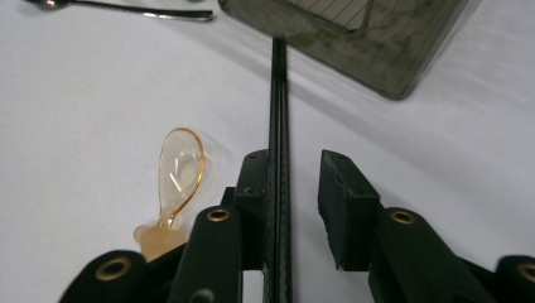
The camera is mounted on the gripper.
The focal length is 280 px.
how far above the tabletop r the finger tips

3.0cm

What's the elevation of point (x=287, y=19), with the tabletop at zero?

2.1cm

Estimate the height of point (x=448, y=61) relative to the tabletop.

0.0cm

